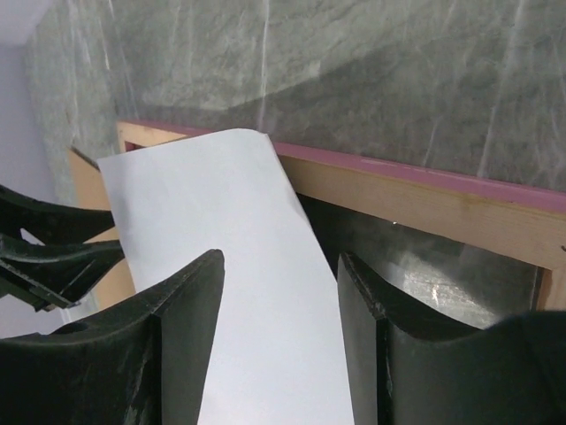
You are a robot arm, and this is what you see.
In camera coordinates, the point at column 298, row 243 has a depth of 0.180m.
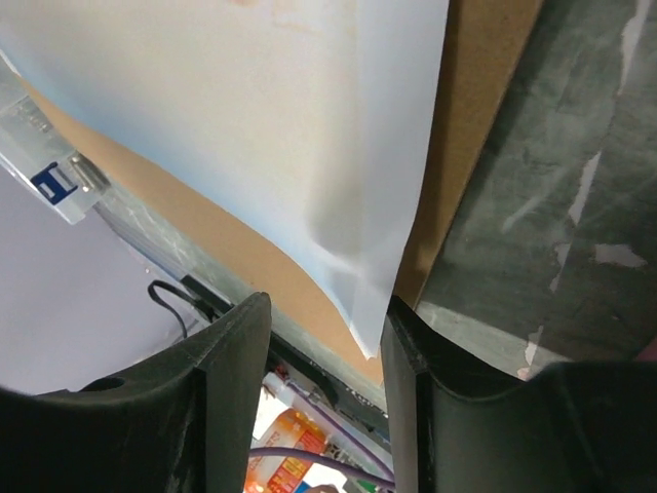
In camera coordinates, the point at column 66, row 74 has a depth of 0.222m.
